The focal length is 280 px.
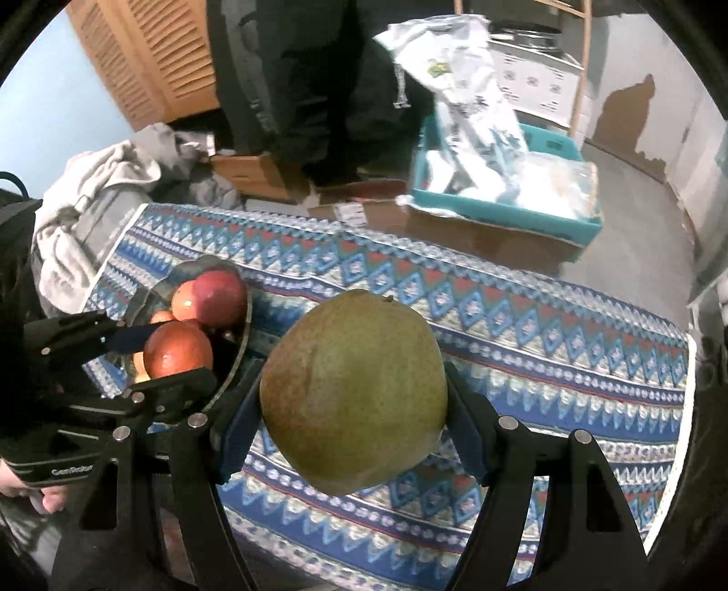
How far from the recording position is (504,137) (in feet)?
1.305

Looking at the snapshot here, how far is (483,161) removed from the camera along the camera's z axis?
0.414 meters

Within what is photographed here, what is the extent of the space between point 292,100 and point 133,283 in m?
0.470

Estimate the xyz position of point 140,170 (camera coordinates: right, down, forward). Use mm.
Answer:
(-570, -334, 543)

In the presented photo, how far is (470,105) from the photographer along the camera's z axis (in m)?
0.367

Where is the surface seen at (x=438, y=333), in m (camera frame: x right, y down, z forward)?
(0.094, 0.043, 0.295)

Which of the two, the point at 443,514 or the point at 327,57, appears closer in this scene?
the point at 443,514

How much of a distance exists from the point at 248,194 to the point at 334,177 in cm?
38.1

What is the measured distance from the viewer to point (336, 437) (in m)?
0.072

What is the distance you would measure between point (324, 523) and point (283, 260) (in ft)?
1.081

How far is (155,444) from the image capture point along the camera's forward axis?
59 millimetres

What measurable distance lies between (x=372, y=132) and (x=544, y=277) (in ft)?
1.466

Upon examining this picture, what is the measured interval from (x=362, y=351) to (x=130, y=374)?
389 mm

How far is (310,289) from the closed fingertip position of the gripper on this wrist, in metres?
0.199

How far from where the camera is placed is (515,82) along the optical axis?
39.3 cm

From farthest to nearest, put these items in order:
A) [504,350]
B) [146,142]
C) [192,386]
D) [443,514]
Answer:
1. [146,142]
2. [504,350]
3. [443,514]
4. [192,386]

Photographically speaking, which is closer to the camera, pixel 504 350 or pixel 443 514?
pixel 443 514

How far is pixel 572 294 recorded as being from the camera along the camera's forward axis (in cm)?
25.8

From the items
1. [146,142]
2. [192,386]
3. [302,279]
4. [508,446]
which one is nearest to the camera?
[508,446]

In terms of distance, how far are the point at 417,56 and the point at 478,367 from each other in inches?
17.22

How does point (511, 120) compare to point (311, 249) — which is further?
point (511, 120)

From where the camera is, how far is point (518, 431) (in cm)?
6.4

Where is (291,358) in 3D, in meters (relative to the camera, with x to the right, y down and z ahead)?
(-0.020, 0.021, 0.089)

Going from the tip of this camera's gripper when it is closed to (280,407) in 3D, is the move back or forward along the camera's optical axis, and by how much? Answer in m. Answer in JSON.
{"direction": "back", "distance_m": 0.045}

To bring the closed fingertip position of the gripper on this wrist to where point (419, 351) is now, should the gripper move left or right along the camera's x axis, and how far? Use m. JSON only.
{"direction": "right", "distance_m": 0.019}

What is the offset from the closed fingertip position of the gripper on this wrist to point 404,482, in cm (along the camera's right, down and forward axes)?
(5.1, 15.1, 10.2)

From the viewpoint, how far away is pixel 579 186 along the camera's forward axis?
1.041 feet
